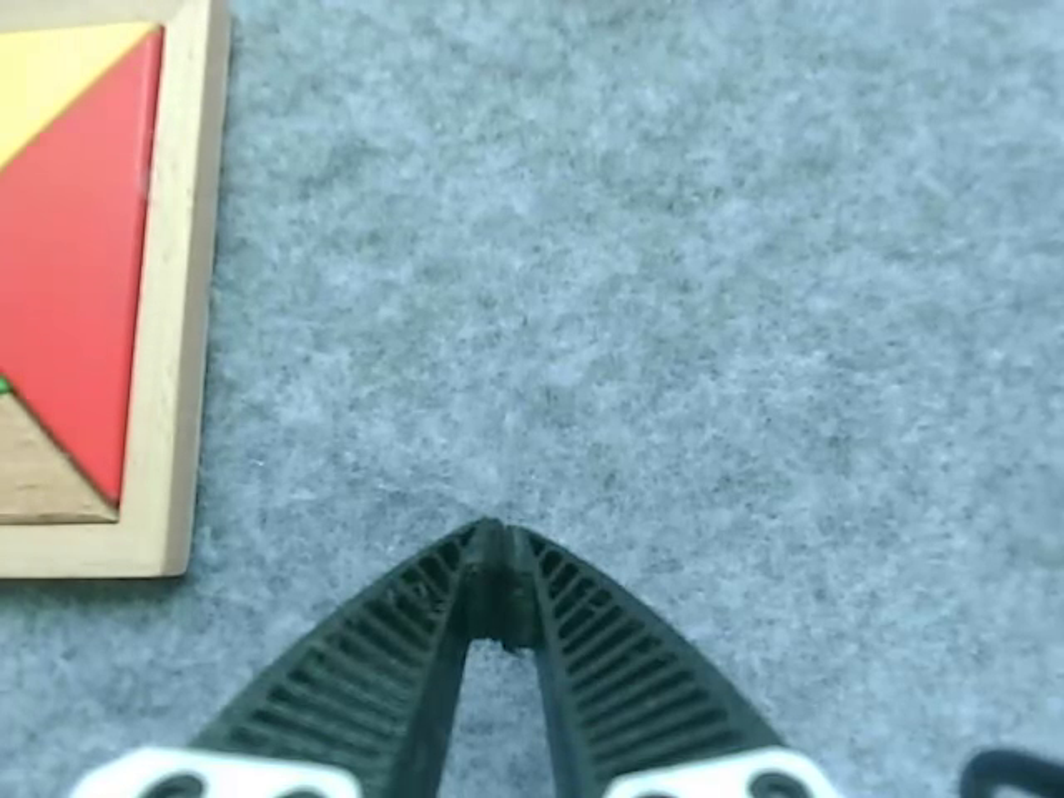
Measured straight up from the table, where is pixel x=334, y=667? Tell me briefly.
Its height is 4.8 cm.
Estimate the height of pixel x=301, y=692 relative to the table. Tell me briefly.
Its height is 5.3 cm.
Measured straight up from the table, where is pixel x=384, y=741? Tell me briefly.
It's 5.7 cm up.
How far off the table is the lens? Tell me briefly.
It's 14.2 cm up.
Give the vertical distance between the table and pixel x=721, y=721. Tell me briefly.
It's 5.1 cm up.
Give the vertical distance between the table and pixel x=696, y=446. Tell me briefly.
Its height is 0.0 cm.
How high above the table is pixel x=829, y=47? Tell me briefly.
Its height is 0.0 cm.
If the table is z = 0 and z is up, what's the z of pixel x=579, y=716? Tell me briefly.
It's 5.2 cm up.
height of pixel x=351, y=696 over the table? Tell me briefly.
Its height is 5.2 cm.
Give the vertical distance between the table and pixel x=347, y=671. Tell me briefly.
Its height is 4.9 cm.
